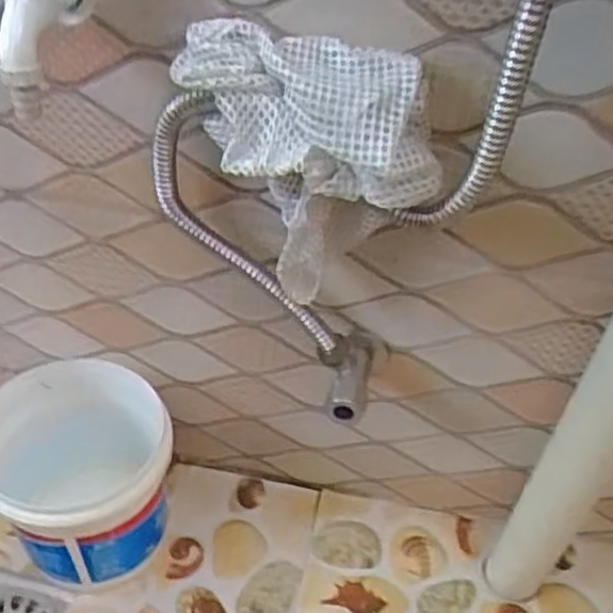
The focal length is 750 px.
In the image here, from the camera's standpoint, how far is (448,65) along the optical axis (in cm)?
44.5

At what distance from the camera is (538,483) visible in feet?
1.93

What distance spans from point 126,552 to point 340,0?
448 millimetres

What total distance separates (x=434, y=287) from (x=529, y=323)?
7.4cm

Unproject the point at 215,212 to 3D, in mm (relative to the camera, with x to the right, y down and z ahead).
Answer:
(-65, -65, 539)

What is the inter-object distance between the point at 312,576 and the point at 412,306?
272 mm

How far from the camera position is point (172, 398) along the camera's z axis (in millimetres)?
682

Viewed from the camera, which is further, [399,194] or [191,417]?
[191,417]

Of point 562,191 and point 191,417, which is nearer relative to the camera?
point 562,191

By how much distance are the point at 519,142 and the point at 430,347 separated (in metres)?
0.18

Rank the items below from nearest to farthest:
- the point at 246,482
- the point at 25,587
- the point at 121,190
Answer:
the point at 121,190 < the point at 25,587 < the point at 246,482

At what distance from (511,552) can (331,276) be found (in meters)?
0.30

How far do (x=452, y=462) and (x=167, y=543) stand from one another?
271 mm

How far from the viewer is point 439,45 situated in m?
0.44

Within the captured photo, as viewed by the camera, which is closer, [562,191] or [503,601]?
[562,191]

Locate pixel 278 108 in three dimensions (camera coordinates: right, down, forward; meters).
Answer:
(-0.016, -0.108, 0.430)

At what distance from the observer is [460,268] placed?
523 millimetres

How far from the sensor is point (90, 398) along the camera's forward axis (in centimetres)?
63.5

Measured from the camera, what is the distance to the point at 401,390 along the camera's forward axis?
2.024 ft

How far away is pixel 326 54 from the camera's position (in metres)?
0.43

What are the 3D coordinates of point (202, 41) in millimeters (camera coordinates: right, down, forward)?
(-59, -146, 436)

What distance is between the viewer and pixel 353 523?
27.45 inches

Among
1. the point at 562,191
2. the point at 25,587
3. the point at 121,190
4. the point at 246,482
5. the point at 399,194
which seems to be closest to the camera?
the point at 399,194
